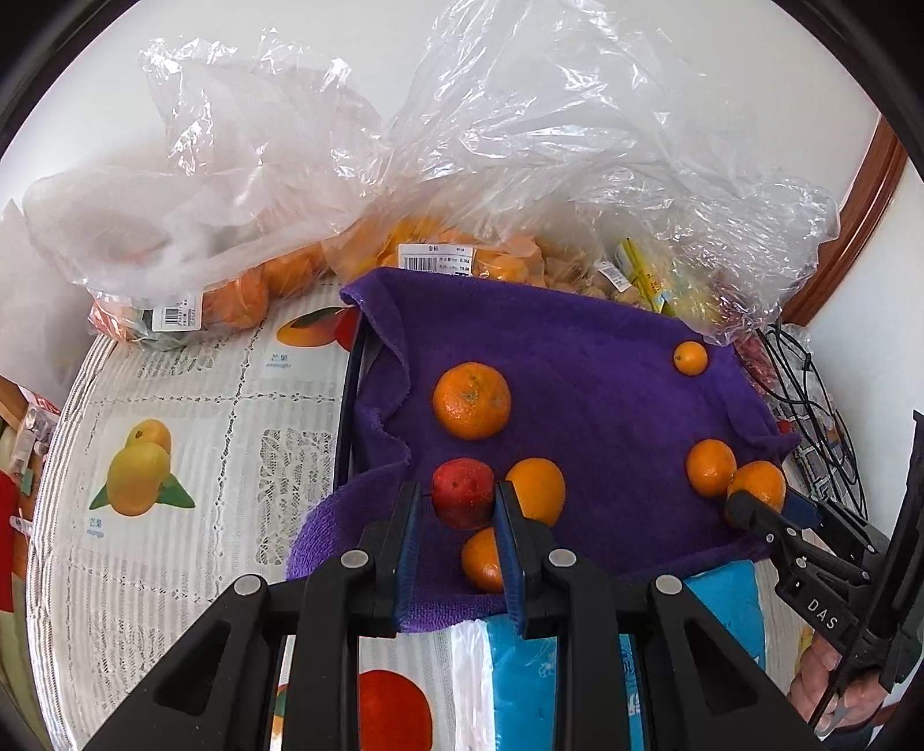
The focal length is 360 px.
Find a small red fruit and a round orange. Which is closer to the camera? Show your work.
Small red fruit: pixel (463, 483), depth ~ 11.2 cm
Round orange: pixel (469, 394), depth ~ 18.2 cm
Compare the depths: 11.2 < 18.2
Closer to the camera: small red fruit
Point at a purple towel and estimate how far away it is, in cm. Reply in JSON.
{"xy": [604, 405], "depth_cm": 23.9}
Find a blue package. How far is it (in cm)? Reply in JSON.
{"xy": [524, 666], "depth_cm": 9.0}
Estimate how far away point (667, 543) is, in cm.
18.2
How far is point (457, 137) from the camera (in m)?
0.111
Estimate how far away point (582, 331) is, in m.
0.273
